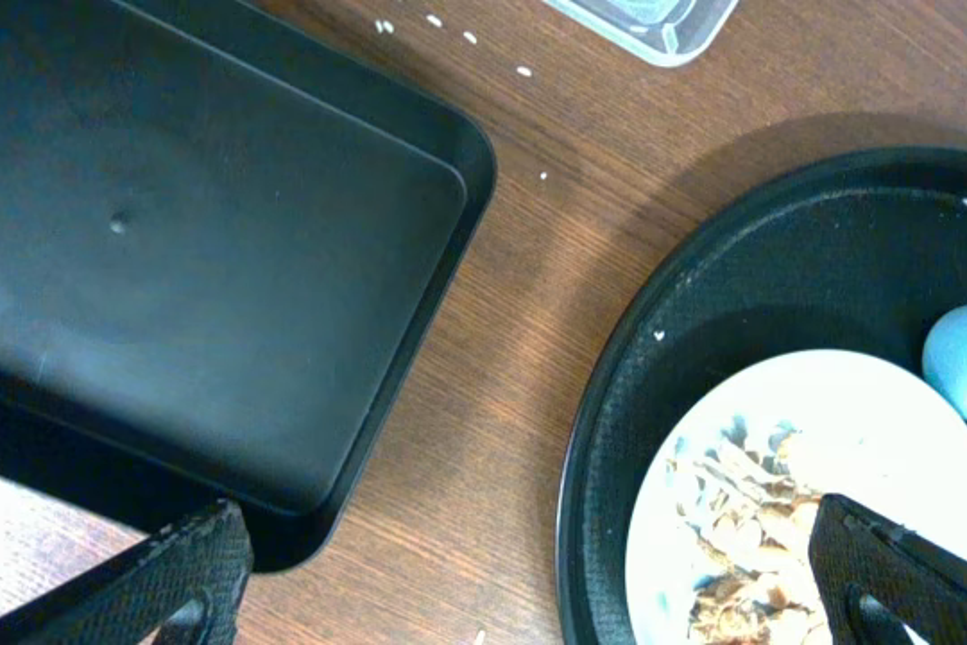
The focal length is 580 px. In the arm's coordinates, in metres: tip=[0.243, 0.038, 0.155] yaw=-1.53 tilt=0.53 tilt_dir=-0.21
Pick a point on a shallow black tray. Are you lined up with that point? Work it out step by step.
Shallow black tray: at (889, 235)
Going straight down, the gripper lands at: (477, 420)
Offset right in the image ≈ 0.205 m
Offset up in the image ≈ 0.093 m
Image right, in the arm's axes = (cos(yaw), sin(yaw)) = (cos(-1.53), sin(-1.53)) = (0.041, -0.999)
Image up, in the arm's axes = (-sin(yaw), cos(yaw)) = (0.999, 0.041)
Move = offset right × image right + offset up × image up = 0.205 × (0.041, -0.999) + 0.093 × (0.999, 0.041) = (0.101, -0.201) m
Goal = tip + move = (0.243, 0.038) + (0.101, -0.201) = (0.344, -0.163) m
Length of the move = √(0.101² + (-0.201)²) = 0.225 m
Lined up (within 0.02 m)? 0.225 ≥ 0.02, so no
